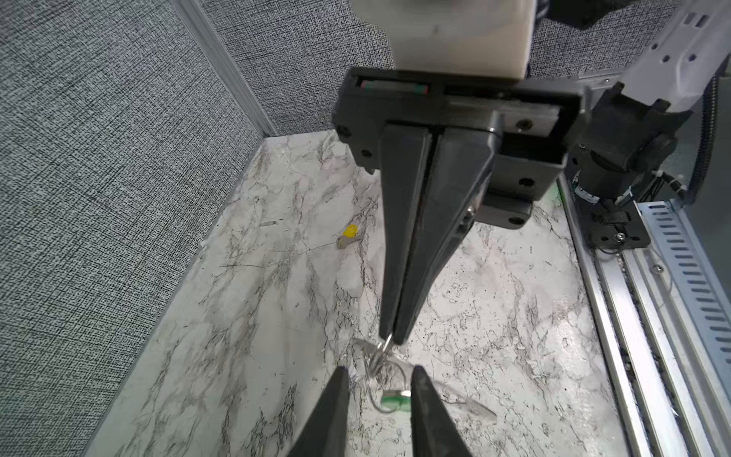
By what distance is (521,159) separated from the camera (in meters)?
0.109

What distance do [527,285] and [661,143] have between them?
20.7 cm

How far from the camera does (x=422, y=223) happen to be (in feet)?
0.317

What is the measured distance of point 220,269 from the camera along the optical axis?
1.699 ft

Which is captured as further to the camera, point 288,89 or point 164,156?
point 288,89

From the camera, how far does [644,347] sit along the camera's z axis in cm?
29.1

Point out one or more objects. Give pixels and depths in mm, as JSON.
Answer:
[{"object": "marble table", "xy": [237, 336], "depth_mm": 428}, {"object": "yellow key", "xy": [348, 233], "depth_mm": 481}]

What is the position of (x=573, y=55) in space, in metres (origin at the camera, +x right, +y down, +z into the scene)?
(0.411, -0.352, 0.532)

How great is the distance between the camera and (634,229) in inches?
13.85

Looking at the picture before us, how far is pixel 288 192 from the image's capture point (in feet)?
1.937

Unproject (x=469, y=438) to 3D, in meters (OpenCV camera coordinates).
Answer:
(0.104, 0.215, 0.288)

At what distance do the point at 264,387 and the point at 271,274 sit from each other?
0.178 meters

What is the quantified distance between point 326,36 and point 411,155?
0.624 metres

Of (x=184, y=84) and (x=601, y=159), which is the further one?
(x=184, y=84)

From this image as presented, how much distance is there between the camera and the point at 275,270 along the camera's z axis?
0.481 meters

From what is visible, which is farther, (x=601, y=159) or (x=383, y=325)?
(x=601, y=159)

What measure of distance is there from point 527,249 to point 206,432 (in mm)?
528

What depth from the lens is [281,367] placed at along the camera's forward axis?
38.2 cm
